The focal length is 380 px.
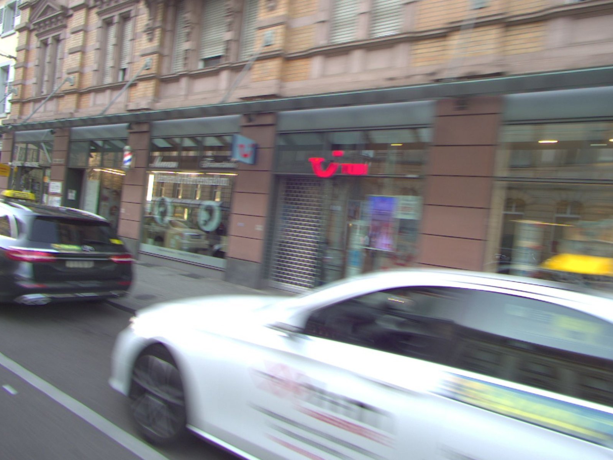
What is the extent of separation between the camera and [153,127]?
1065 centimetres

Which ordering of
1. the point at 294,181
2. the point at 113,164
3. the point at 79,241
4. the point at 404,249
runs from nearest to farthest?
the point at 79,241 → the point at 404,249 → the point at 294,181 → the point at 113,164

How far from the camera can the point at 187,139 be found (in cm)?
1009

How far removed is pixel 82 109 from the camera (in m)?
13.2

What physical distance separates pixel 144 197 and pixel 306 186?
16.9ft

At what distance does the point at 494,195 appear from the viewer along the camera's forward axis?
587 centimetres

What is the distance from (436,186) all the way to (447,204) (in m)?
0.35

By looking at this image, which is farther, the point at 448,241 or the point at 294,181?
the point at 294,181

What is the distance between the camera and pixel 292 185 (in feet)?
28.4

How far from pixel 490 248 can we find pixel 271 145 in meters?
4.85

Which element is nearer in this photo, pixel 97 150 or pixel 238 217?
pixel 238 217

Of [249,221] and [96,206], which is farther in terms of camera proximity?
[96,206]

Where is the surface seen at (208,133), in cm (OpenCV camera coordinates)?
(-240, -228, 946)

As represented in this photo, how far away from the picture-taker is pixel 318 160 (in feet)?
24.5

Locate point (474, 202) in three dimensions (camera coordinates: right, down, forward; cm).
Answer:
(269, -42, 597)

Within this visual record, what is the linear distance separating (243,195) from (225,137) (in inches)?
64.4

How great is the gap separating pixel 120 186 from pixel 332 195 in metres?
22.4

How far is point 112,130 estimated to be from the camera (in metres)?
11.7

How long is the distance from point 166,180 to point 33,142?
797 centimetres

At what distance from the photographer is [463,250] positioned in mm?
6039

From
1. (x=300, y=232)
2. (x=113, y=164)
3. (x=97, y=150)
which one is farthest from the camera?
(x=97, y=150)

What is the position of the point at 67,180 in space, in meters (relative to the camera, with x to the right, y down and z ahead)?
(-8.07, -1.60, 13.09)

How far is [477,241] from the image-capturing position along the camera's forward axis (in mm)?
5931
